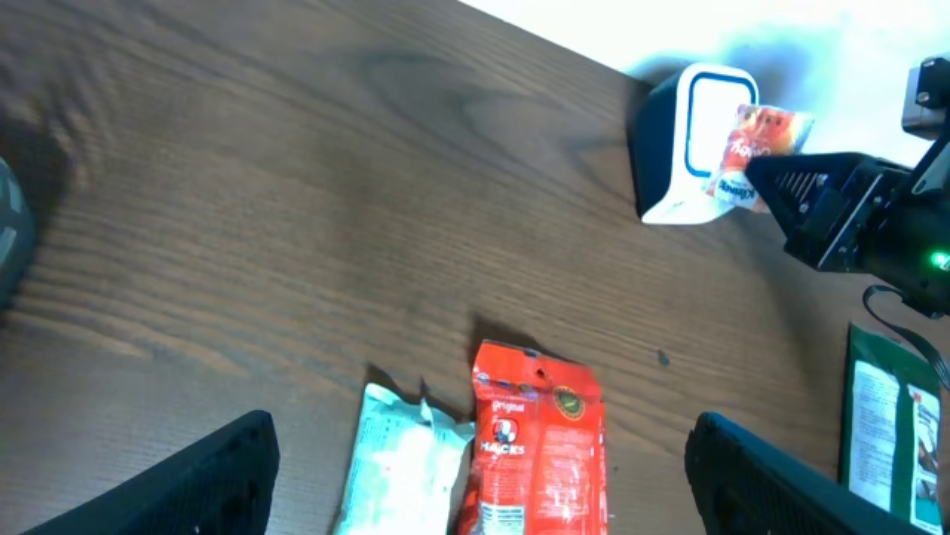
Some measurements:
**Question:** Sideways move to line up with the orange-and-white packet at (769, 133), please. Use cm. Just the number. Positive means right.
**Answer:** +21.2

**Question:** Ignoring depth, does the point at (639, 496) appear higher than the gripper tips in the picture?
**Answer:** no

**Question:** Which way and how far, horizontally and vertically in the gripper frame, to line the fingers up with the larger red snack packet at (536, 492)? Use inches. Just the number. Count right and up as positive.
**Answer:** (+1.6, -8.4)

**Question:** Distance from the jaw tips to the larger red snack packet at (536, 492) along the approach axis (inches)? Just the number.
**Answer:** 6.3

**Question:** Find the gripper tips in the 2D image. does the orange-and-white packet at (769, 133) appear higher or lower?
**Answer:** higher

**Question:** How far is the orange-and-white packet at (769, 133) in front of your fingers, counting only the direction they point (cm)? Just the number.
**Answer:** 28.6

